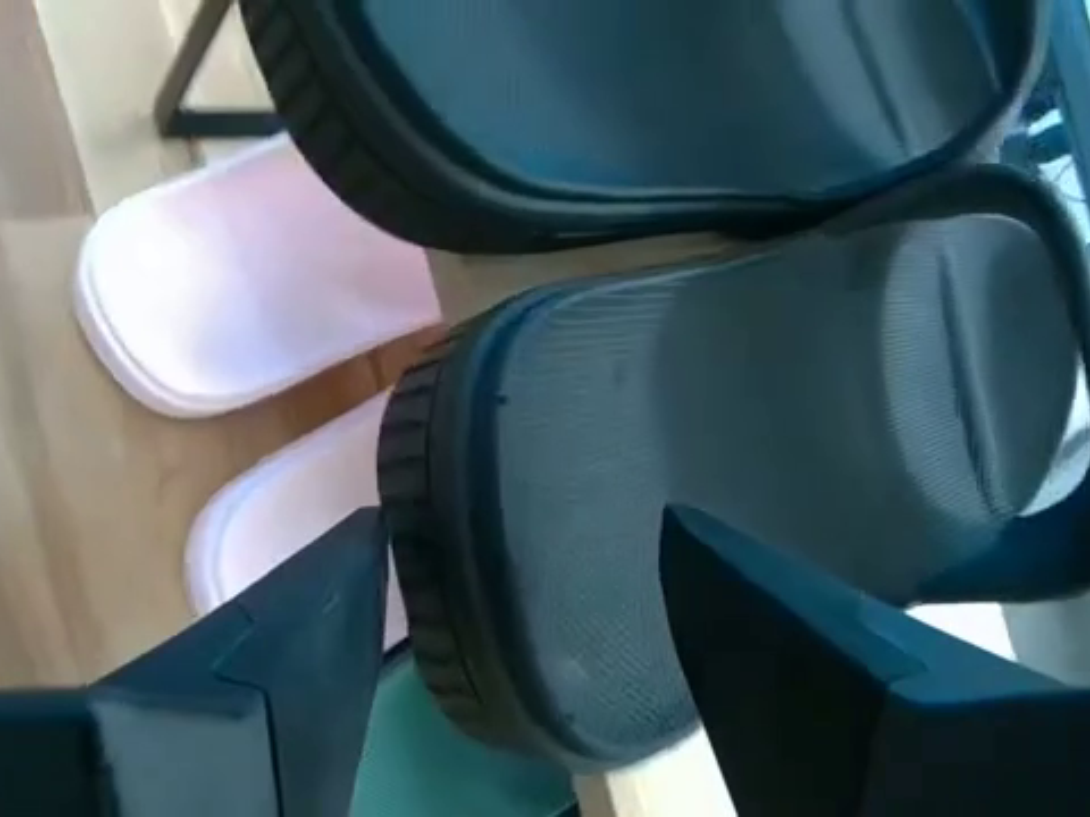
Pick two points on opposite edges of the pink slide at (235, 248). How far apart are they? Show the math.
Real span ≈ 7.9 cm
Opposite edges: (203, 172), (292, 383)
Apparent span = √((292 − 203)² + (383 − 172)²) = 229 px
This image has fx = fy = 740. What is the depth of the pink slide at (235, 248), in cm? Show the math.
Depth = focal length × real span ÷ apparent span = 740 × 7.9 ÷ 229 = 25.5 cm
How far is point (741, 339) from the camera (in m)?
0.156
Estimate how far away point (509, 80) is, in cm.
12.6
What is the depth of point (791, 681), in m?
0.072
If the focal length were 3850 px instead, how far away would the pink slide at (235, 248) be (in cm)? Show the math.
Depth = focal length × real span ÷ apparent span = 3850 × 7.9 ÷ 229 = 132.8 cm
